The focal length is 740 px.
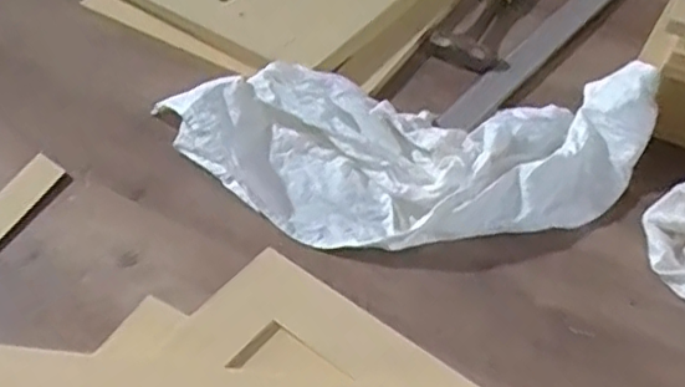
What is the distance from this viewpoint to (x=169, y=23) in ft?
3.100

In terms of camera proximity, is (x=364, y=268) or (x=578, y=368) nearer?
(x=578, y=368)

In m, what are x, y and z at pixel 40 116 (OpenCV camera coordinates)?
(-0.328, -0.084, 0.800)

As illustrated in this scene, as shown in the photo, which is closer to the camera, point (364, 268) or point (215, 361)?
point (215, 361)

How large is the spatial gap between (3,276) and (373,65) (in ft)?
1.507

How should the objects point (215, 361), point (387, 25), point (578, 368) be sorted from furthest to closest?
point (387, 25) > point (578, 368) > point (215, 361)

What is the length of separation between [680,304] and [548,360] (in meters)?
0.133

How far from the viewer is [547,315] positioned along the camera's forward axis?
2.150 feet

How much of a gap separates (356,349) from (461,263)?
0.190 metres

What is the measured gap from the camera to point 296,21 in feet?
2.938

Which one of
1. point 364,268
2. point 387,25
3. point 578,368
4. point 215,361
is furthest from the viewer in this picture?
point 387,25

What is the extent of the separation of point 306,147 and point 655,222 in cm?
33.2

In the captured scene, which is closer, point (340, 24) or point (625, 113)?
point (625, 113)

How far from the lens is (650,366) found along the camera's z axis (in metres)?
0.615

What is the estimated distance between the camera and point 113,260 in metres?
0.674

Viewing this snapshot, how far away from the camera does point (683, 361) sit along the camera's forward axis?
616 mm

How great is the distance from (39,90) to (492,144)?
1.622 feet

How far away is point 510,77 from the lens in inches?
33.16

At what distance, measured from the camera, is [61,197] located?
0.711m

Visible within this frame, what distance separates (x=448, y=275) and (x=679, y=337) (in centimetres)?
20.2

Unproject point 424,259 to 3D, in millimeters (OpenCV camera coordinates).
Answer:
(77, 62, 691)

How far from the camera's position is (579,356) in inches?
24.72

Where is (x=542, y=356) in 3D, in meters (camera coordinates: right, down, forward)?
(0.171, 0.139, 0.631)
